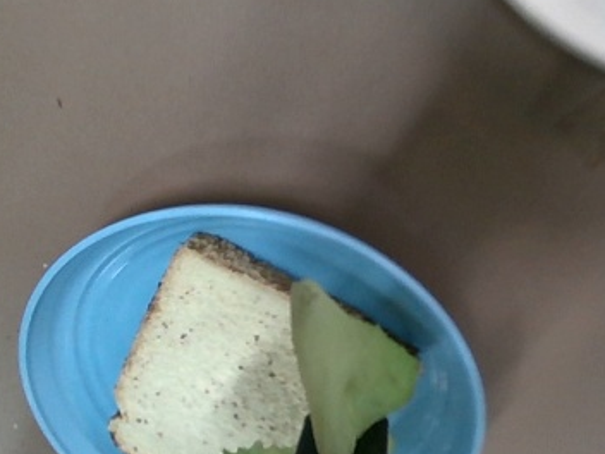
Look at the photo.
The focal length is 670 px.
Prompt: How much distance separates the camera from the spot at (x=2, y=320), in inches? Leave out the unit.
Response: 13.4

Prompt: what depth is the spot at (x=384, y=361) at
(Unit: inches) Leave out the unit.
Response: 8.4

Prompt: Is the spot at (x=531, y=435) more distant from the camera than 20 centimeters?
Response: Yes.

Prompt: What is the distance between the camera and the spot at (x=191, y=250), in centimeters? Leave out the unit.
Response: 27.0

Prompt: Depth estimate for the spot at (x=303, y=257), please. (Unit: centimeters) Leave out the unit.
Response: 26.6

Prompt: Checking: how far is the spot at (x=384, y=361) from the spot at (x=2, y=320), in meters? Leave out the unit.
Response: 0.212

